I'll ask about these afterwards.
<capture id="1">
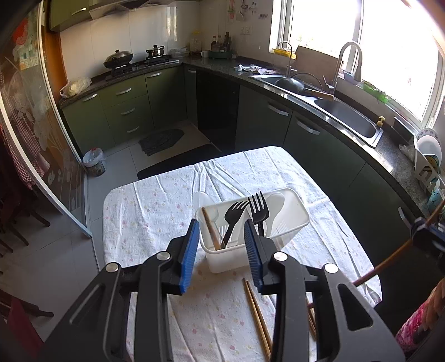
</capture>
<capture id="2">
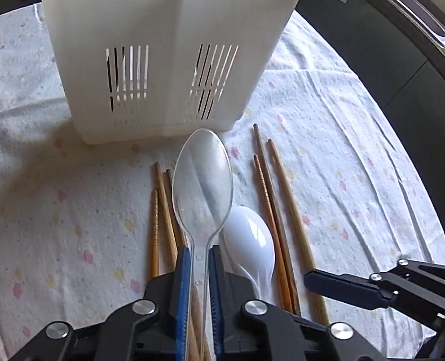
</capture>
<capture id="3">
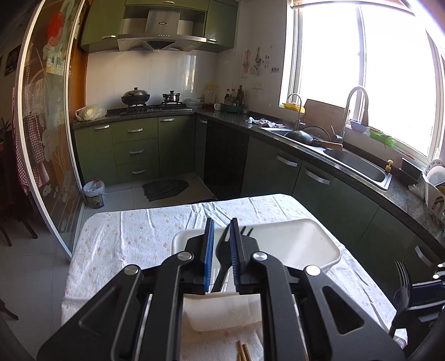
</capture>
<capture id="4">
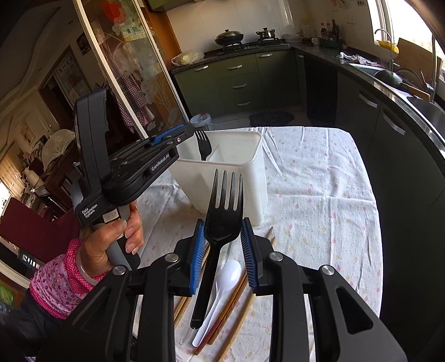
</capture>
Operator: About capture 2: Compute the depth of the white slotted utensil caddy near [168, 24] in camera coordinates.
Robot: Around 12.3 centimeters
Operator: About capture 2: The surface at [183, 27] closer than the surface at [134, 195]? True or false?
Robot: True
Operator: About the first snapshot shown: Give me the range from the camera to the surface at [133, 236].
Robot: Around 33.5 centimeters
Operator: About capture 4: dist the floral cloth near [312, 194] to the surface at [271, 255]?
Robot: Around 26.8 centimeters
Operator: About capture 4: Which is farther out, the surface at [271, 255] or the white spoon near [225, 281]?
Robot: The white spoon near [225, 281]
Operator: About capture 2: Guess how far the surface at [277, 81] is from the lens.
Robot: Around 28.4 centimeters
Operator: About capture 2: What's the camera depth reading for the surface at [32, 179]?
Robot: Around 17.6 centimeters
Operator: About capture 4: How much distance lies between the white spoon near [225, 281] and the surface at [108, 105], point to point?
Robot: Around 174.8 centimeters
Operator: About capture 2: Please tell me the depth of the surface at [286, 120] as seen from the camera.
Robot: Around 26.9 centimeters
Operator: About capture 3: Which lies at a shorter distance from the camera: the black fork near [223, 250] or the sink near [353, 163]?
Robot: The black fork
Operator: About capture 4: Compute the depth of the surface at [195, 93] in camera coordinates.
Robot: Around 171.9 centimeters
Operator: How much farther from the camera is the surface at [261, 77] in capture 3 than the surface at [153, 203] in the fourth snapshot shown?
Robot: 106.1 centimeters
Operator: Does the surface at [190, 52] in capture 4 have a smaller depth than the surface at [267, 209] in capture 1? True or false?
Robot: False
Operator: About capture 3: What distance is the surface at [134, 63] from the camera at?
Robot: Around 146.1 centimeters
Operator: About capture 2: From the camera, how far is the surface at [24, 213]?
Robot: Around 16.3 centimeters
